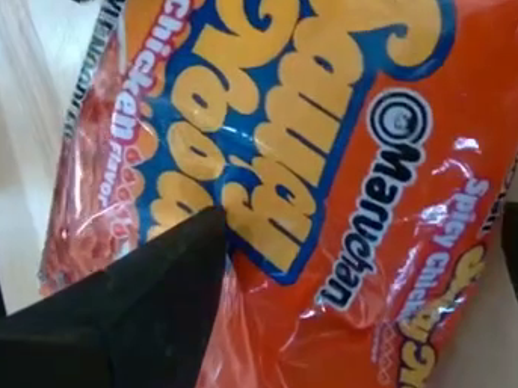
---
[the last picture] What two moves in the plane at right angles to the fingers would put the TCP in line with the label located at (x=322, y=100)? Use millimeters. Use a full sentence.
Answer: In its own frame, the gripper should go toward the label located at (x=322, y=100) by 10 mm to the left and 31 mm up.
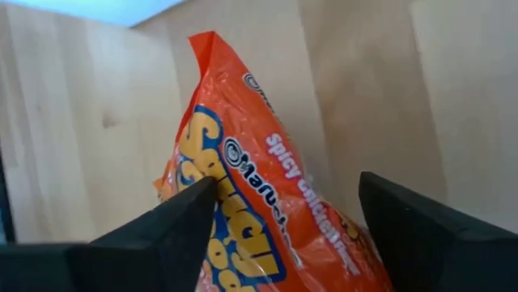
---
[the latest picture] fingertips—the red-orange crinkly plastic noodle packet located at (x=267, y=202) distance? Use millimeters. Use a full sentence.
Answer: The gap between the jaw tips and the red-orange crinkly plastic noodle packet located at (x=267, y=202) is about 18 mm.
